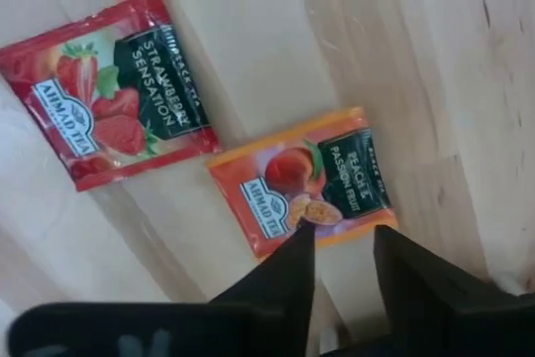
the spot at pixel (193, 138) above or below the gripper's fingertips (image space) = above
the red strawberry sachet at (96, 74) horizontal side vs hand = left
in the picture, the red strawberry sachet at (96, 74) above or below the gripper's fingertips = above
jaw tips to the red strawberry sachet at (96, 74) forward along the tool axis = 44 millimeters
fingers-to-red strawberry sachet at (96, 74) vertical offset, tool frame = up by 50 millimeters
